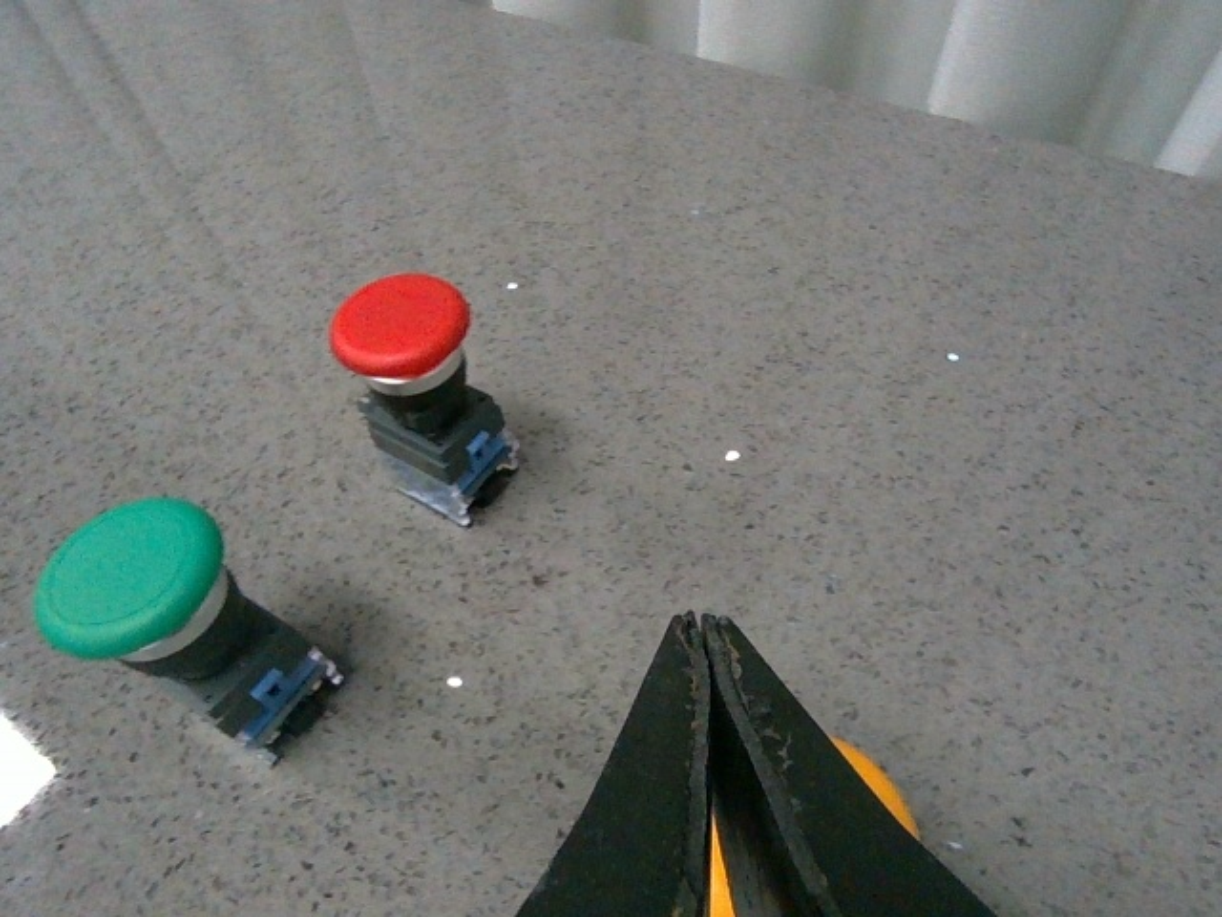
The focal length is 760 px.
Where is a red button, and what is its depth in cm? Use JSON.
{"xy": [396, 329], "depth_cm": 20.3}
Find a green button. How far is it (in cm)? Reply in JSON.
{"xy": [128, 577], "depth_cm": 15.7}
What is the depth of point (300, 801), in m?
0.205
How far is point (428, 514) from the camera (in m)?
0.261
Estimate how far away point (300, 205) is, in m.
0.380
